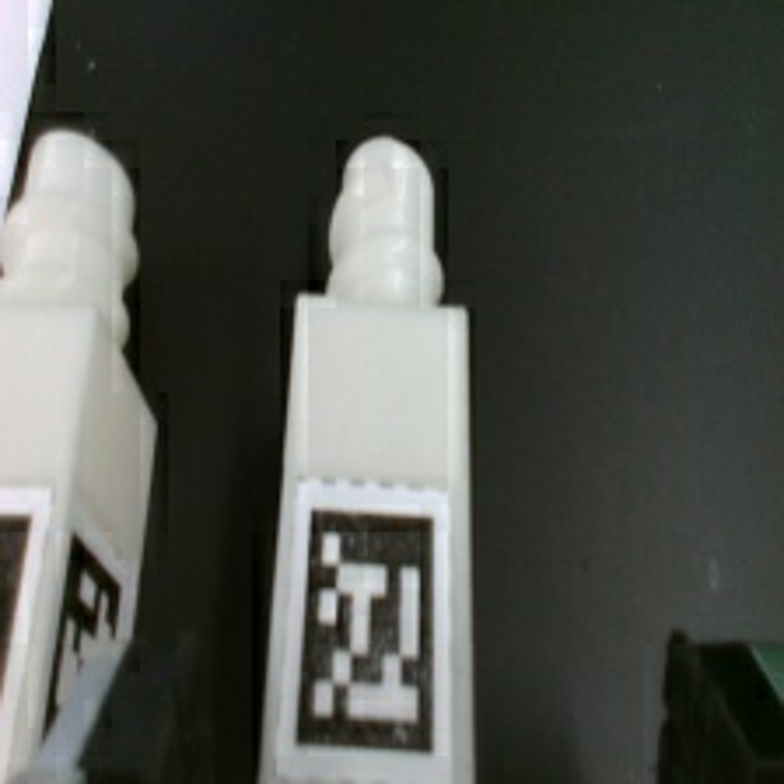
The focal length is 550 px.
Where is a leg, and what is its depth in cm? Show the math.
Location: (379, 456)
Opposite edges: (285, 460), (467, 460)
Span in pixels = 467 - 285 = 182 px
True span: about 2.9 cm
Distance = focal length * true span / span in pixels = 550 * 2.9 / 182 = 8.8 cm
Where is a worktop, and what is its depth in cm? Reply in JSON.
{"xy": [596, 316], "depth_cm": 13.2}
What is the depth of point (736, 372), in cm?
13.0
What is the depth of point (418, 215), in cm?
10.8
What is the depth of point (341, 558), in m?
0.084
